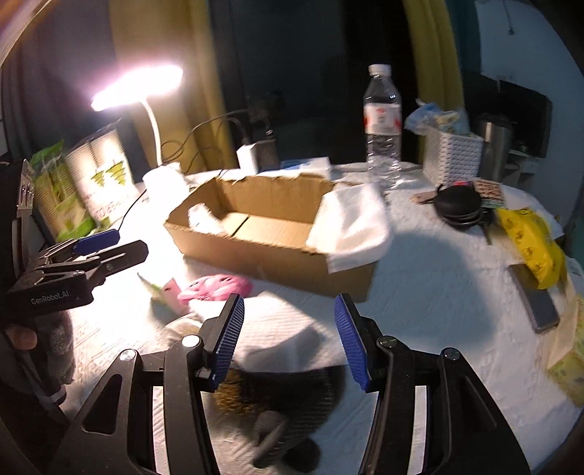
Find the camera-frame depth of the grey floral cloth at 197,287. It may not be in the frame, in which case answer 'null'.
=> null
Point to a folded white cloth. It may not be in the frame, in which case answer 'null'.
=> 285,340
